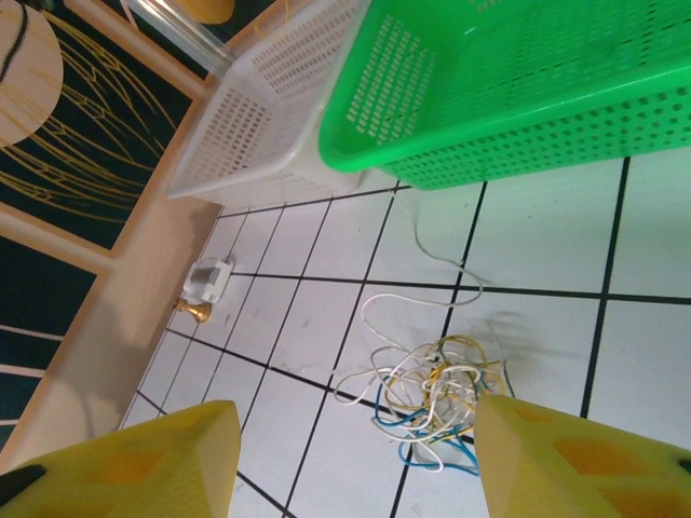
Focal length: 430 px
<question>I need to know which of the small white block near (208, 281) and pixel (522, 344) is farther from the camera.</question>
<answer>the small white block near (208, 281)</answer>
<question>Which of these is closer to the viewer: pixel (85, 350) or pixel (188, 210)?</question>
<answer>pixel (85, 350)</answer>
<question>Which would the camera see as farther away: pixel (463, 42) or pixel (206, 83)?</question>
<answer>pixel (206, 83)</answer>
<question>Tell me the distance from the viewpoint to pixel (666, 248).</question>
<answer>231 millimeters</answer>
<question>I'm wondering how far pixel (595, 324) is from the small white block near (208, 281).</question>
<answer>470 millimeters</answer>
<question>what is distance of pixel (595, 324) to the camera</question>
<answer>240 millimeters</answer>
